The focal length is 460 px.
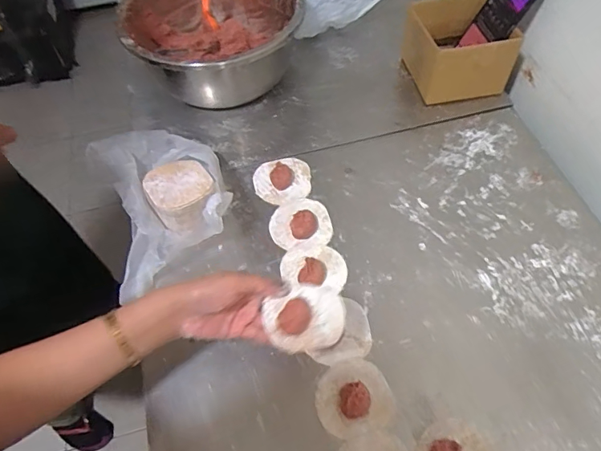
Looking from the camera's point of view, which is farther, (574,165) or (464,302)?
(574,165)

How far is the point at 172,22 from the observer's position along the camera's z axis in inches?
32.69

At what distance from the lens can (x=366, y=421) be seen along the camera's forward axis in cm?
49.3

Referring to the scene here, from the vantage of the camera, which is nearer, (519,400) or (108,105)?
(519,400)

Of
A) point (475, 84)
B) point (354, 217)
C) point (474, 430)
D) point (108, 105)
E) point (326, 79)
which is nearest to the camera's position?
point (474, 430)

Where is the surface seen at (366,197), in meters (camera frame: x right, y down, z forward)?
(0.094, -0.041, 0.662)

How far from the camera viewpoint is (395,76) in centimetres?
79.8

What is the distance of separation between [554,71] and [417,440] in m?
0.58

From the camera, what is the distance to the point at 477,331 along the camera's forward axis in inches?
21.43

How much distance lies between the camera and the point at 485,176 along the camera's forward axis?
0.66 m

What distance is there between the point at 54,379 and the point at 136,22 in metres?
0.67

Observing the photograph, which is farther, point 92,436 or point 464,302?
point 92,436

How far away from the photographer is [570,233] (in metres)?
0.61

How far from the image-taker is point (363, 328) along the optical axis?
549 mm

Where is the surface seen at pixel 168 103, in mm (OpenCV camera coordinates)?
(-223, -207, 788)

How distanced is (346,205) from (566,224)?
0.29 meters

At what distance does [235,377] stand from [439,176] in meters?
0.39

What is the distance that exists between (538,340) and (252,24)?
2.299 feet

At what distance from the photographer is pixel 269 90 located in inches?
31.19

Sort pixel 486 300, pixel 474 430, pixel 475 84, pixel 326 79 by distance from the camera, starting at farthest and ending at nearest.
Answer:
pixel 326 79
pixel 475 84
pixel 486 300
pixel 474 430

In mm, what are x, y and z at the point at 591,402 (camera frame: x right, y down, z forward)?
(310, 188, 493)

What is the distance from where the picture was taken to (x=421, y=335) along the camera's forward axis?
0.54 m

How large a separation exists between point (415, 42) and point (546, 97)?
0.737 ft
